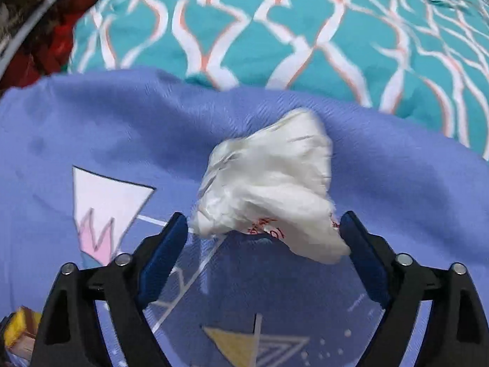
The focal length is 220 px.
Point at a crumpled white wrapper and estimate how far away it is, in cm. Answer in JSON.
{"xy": [269, 188], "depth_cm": 8.9}
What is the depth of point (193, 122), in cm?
12.5
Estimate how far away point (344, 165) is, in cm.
13.0
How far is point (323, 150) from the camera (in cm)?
9.8
